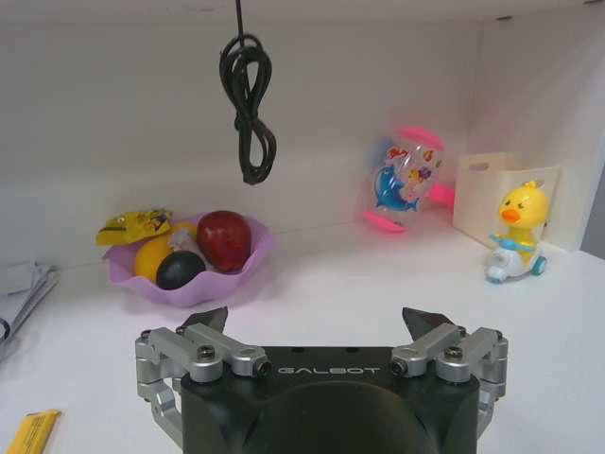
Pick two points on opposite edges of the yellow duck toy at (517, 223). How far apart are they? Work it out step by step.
Actual size ≈ 11.2 cm
Opposite edges: (516, 276), (519, 187)
Size in the image = √((519 − 516)² + (276 − 187)²) = 89 px
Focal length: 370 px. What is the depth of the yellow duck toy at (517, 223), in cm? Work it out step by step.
Distance from the camera = focal length × actual size / size in the image = 370 × 11.2 / 89 = 46.6 cm
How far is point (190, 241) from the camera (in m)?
0.501
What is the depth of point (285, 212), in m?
0.638
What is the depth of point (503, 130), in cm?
61.8
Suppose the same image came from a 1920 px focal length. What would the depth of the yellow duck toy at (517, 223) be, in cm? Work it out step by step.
Distance from the camera = focal length × actual size / size in the image = 1920 × 11.2 / 89 = 241.6 cm
